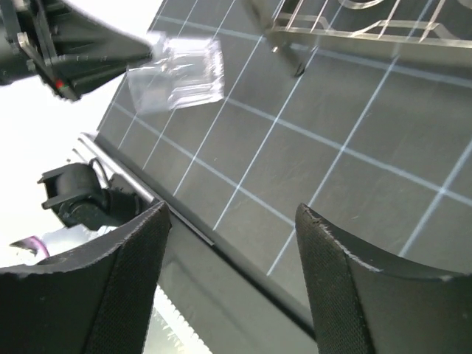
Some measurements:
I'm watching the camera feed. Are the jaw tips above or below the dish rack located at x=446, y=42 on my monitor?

below

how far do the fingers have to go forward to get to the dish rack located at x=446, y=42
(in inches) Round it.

about 6 inches

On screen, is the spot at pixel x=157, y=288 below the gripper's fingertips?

yes

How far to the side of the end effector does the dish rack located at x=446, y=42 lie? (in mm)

right 179 millimeters

